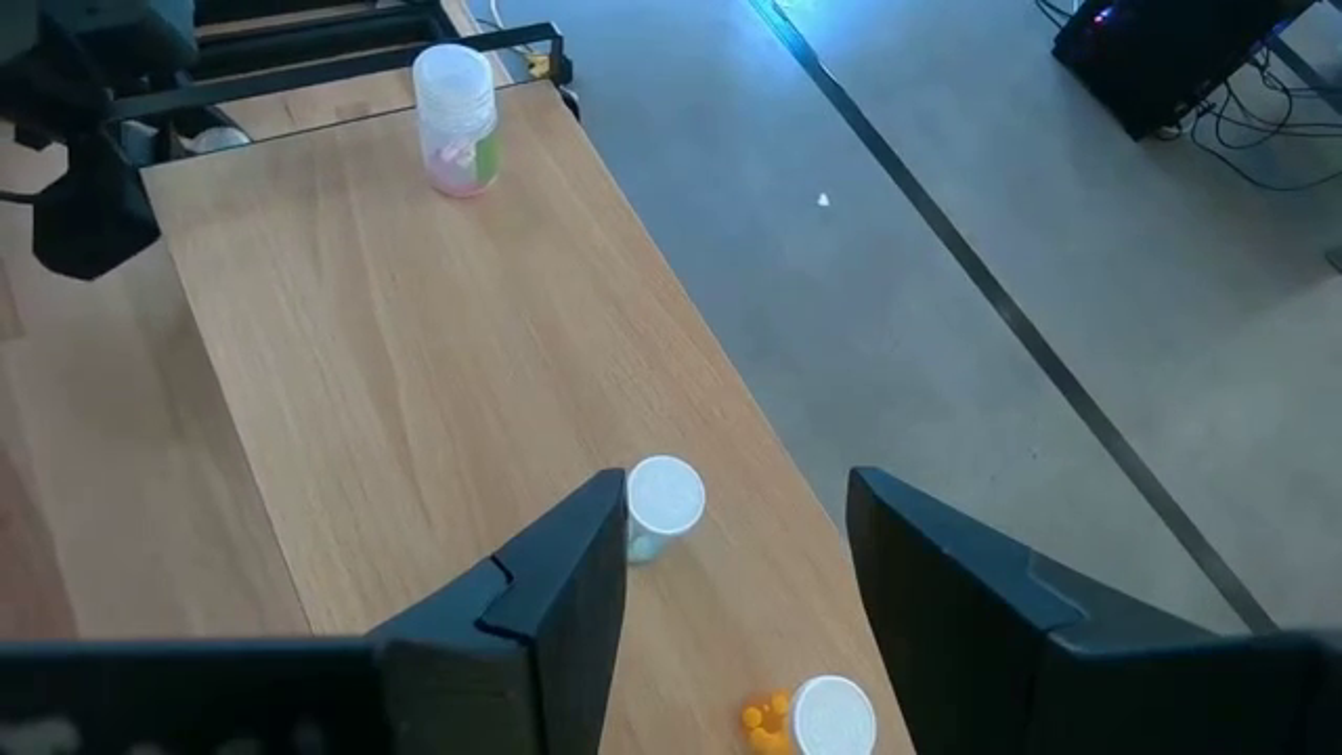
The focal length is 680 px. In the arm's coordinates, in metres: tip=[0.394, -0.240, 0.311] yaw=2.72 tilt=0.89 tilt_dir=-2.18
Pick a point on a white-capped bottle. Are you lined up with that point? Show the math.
White-capped bottle: at (663, 510)
Spot straight below the gripper: (614, 641)
Gap right in the image: about 0.007 m
Gap up in the image: about 0.034 m
Image right, in the arm's axes = (cos(yaw), sin(yaw)) = (cos(2.72), sin(2.72)) = (-0.912, 0.409)
Image up, in the arm's axes = (-sin(yaw), cos(yaw)) = (-0.409, -0.912)
Move = gap right * image right + gap up * image up = 0.007 * (-0.912, 0.409) + 0.034 * (-0.409, -0.912) = (-0.020, -0.028) m
Target = tip + move = (0.394, -0.240) + (-0.020, -0.028) = (0.374, -0.268) m
Length of the move = sqrt((-0.020)^2 + (-0.028)^2) = 0.034 m
Lined up (within 0.02 m)? 0.034 >= 0.02, so no
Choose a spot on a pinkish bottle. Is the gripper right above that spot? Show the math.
Pinkish bottle: at (453, 118)
Spot straight below the gripper: (614, 641)
Gap right in the image: about -0.087 m
Gap up in the image: about 0.202 m
Image right, in the arm's axes = (cos(yaw), sin(yaw)) = (cos(2.72), sin(2.72)) = (-0.912, 0.409)
Image up, in the arm's axes = (-sin(yaw), cos(yaw)) = (-0.409, -0.912)
Move = gap right * image right + gap up * image up = -0.087 * (-0.912, 0.409) + 0.202 * (-0.409, -0.912) = (-0.003, -0.220) m
Target = tip + move = (0.394, -0.240) + (-0.003, -0.220) = (0.391, -0.460) m
Length of the move = sqrt((-0.003)^2 + (-0.220)^2) = 0.220 m
Lined up (within 0.02 m)? 0.220 >= 0.02, so no
